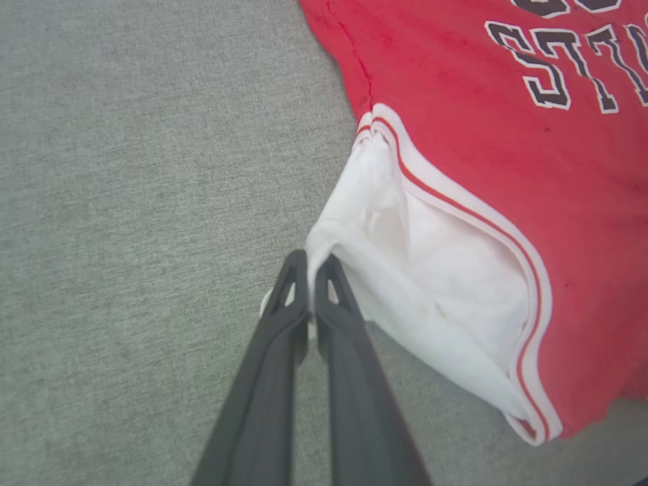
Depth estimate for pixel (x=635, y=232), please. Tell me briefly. 15.9 cm, roughly.
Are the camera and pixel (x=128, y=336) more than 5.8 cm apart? Yes
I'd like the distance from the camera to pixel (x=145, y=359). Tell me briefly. Close to 13.2 cm.
